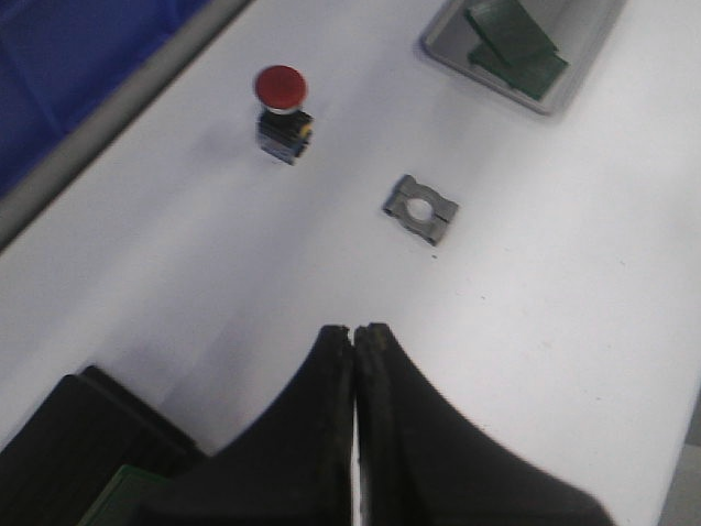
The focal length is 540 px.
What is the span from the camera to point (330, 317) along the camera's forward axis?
40.6cm

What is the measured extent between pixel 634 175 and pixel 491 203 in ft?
0.44

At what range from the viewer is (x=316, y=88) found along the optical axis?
1.603 feet

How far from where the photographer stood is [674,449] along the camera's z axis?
0.38 metres

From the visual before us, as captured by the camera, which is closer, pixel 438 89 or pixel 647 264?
pixel 647 264

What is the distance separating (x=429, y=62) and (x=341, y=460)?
48.9 cm

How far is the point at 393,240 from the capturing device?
0.43m

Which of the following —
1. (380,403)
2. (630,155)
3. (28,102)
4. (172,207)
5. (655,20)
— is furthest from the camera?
(655,20)

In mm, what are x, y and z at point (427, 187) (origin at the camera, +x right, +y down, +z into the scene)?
(64, -62, 443)

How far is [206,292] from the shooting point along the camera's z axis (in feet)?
1.34

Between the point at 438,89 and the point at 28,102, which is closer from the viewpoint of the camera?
the point at 28,102

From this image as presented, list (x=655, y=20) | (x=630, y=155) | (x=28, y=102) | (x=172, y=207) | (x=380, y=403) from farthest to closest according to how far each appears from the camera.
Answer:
(x=655, y=20)
(x=630, y=155)
(x=172, y=207)
(x=28, y=102)
(x=380, y=403)

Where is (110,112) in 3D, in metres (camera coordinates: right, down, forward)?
(-0.193, -0.121, 0.432)

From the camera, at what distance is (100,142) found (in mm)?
441

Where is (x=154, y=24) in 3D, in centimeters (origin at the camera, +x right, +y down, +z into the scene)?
(-16.1, -19.5, 43.8)

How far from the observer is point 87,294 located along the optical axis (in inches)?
15.75

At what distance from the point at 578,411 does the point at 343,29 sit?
39.4 cm

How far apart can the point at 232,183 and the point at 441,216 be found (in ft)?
0.57

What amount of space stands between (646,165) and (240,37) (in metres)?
0.39

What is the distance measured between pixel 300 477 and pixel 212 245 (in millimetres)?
374

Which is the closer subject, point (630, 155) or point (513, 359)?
point (513, 359)

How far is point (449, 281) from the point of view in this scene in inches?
16.63

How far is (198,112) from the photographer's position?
46.8 cm
